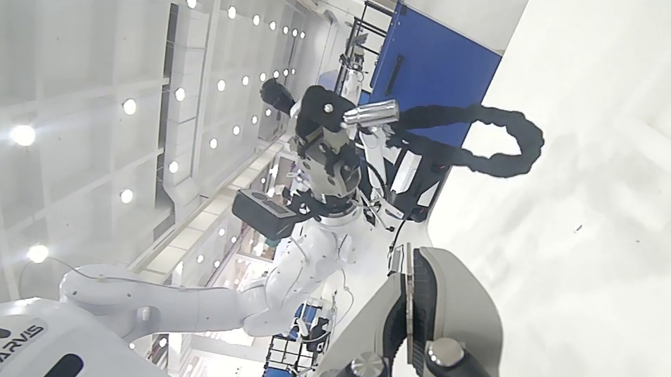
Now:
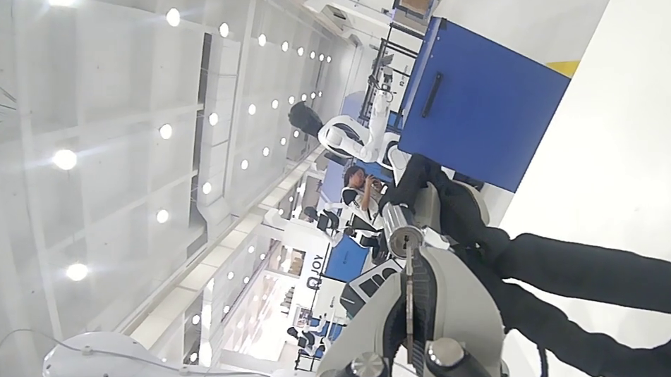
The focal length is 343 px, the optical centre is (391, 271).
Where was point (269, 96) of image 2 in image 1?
[240, 72]
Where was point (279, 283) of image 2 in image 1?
[251, 267]
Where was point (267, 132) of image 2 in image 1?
[237, 109]
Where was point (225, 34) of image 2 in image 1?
[193, 6]
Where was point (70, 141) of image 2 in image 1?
[28, 116]
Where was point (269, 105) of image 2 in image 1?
[240, 81]
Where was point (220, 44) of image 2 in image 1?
[187, 16]
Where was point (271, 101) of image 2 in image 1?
[241, 77]
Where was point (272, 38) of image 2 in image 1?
[243, 11]
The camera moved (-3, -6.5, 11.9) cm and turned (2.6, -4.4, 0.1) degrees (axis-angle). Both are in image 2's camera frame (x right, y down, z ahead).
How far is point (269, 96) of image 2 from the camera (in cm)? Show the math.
In image 1: (240, 72)
Lens distortion: small
With the camera's turn undone = (240, 72) rotated by (-2.6, 4.4, -0.1) degrees = (273, 98)
Disparity in x = 273 − 269 = 4 px, too small to triangulate
Estimated depth ≈ 579.8 cm
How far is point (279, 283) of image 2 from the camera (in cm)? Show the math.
In image 1: (251, 267)
Lens distortion: small
With the camera's turn undone = (251, 267) rotated by (-2.6, 4.4, -0.1) degrees = (281, 283)
Disparity in x = 281 − 279 = 2 px, too small to triangulate
Estimated depth ≈ 555.2 cm
